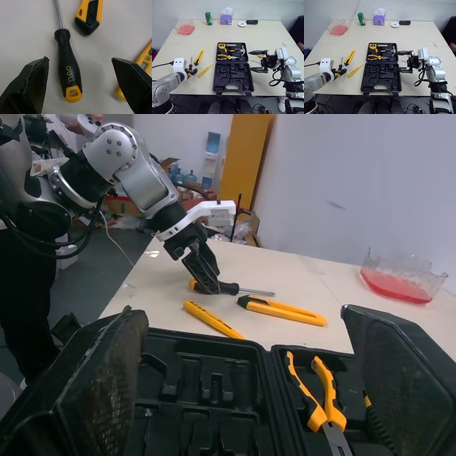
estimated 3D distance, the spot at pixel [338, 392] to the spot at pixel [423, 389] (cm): 24.1
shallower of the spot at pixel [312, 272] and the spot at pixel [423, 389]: spot at pixel [423, 389]
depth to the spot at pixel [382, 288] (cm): 61.1
